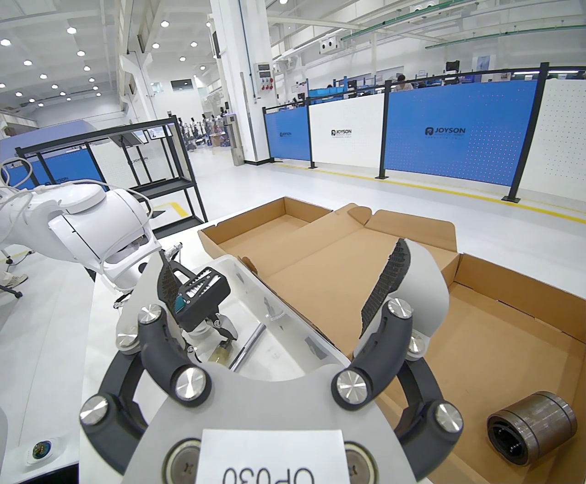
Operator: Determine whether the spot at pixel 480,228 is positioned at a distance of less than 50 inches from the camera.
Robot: No.
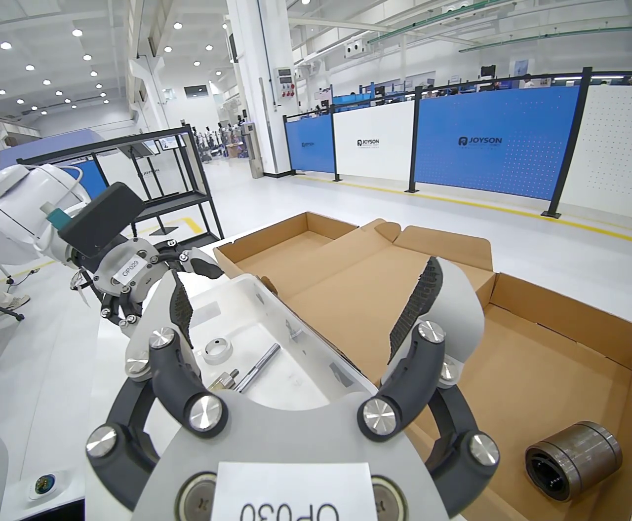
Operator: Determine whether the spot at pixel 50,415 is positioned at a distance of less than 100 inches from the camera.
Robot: Yes.
